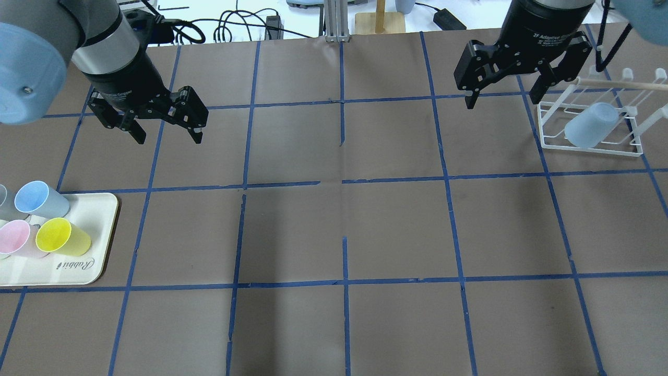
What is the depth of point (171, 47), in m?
1.107
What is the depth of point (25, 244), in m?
0.782
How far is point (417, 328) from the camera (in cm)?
74.0
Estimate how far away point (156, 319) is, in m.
0.773
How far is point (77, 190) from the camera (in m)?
0.905
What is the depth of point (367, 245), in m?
0.812
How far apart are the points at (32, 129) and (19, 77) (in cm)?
94.3
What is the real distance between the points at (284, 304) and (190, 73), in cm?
71.1
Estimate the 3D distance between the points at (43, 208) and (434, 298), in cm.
89.3
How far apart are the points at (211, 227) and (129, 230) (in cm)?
19.8
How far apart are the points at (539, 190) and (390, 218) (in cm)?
35.4
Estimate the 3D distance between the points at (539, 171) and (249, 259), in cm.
70.7
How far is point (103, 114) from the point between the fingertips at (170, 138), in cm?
9.7
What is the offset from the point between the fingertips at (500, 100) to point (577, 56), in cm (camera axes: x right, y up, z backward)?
5.4, 3.2, 8.4
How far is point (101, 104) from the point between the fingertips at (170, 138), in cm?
10.5
